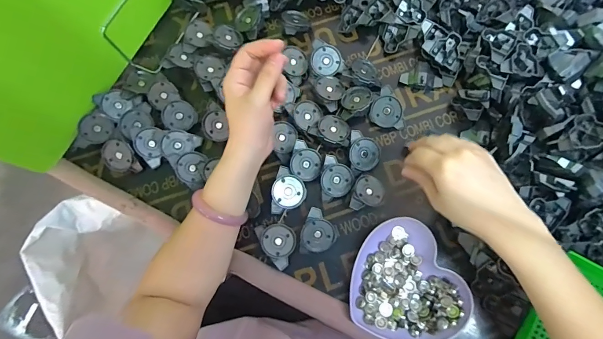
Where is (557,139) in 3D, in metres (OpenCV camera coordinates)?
(0.312, -0.036, 0.406)

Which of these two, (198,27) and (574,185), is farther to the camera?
(198,27)

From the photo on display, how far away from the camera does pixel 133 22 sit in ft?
1.747

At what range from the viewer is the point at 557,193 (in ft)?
1.312

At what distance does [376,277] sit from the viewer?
16.94 inches

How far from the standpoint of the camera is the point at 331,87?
499 millimetres

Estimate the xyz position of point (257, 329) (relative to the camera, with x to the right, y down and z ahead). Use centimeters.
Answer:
(-5.7, 21.6, 48.1)

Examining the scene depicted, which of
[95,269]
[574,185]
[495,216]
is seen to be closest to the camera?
[495,216]

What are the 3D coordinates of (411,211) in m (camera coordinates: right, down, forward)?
(0.144, 0.055, 0.453)

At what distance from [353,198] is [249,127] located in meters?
0.159

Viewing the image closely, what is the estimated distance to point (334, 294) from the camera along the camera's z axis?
1.433ft

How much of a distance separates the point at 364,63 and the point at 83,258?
587mm

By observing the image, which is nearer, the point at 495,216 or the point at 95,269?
the point at 495,216

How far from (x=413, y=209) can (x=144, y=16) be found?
1.542 feet

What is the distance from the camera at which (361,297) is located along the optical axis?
1.390 feet

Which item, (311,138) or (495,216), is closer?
(495,216)

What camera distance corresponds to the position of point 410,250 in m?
0.433

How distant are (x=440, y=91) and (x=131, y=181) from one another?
0.457 m

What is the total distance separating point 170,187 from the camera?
503mm

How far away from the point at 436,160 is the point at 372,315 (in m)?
0.206

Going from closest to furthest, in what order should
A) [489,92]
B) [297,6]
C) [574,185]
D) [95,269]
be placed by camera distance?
1. [574,185]
2. [489,92]
3. [297,6]
4. [95,269]

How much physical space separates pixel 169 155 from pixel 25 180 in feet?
3.307

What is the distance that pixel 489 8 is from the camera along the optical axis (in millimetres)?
478
